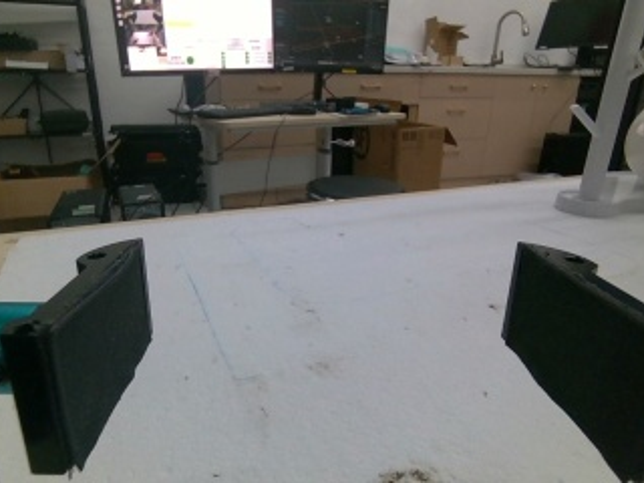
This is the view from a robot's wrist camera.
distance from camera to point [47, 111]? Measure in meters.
2.33 meters.

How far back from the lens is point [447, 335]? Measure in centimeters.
26 centimeters.

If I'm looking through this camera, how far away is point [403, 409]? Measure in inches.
8 inches.

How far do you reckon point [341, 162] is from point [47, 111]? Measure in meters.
1.68 meters.

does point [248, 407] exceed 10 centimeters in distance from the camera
Yes.

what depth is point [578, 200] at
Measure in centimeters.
50 centimeters.

